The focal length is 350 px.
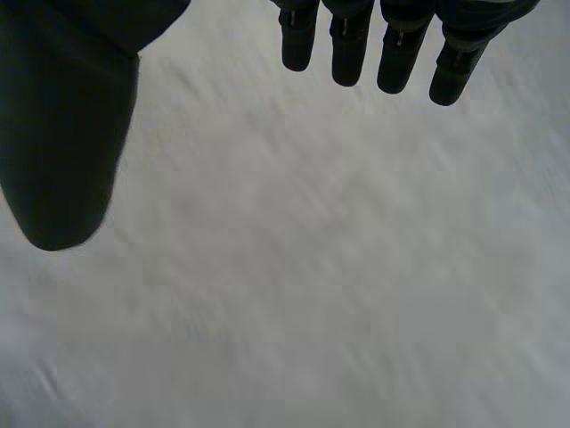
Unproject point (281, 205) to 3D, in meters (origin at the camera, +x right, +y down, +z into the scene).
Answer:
(0.000, -0.010, 0.657)

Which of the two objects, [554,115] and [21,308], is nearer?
[21,308]

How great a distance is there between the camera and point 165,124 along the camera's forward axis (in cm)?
61.0

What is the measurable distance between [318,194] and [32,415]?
59.9 centimetres

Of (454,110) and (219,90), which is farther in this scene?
(454,110)

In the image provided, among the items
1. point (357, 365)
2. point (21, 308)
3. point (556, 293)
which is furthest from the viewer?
point (556, 293)

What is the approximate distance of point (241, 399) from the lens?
0.634m

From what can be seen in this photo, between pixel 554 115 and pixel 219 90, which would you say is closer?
pixel 219 90

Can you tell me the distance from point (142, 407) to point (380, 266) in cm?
50.4

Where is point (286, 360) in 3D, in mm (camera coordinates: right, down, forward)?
(8, 280, 655)

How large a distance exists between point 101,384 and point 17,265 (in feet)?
0.780

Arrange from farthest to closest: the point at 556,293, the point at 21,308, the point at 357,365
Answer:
the point at 556,293 → the point at 357,365 → the point at 21,308

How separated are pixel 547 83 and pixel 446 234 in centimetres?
45.4

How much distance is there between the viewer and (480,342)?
2.487 ft

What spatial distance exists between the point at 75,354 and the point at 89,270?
0.138m

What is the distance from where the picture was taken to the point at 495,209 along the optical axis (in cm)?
77.6

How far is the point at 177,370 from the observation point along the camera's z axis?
0.609 m

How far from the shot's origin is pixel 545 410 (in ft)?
2.609

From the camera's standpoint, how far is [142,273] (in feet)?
1.959

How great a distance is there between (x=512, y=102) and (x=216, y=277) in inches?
29.92

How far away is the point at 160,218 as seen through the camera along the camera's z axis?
1.988 feet

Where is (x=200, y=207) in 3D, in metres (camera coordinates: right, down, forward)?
(-0.144, -0.007, 0.623)

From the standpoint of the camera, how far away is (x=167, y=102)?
0.611 metres
